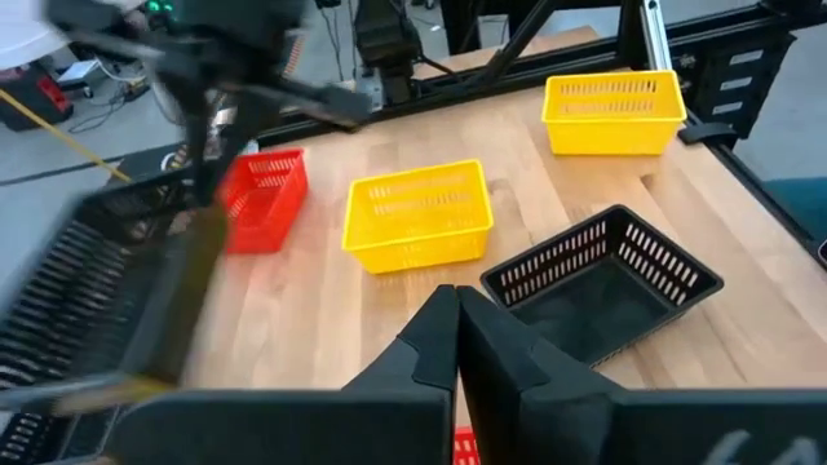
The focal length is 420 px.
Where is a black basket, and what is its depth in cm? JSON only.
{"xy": [607, 282], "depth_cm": 39.5}
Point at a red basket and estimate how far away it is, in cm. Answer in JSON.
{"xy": [265, 181], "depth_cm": 60.9}
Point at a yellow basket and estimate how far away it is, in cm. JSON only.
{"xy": [418, 220], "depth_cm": 50.4}
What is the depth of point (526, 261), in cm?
37.5
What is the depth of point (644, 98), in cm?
54.6
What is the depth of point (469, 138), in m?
0.61
